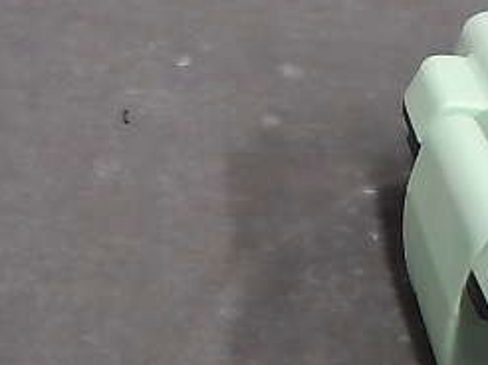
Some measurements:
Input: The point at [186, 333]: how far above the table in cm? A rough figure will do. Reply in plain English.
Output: Its height is 0 centimeters.
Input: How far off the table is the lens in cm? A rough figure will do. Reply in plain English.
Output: It's 21 centimeters up.
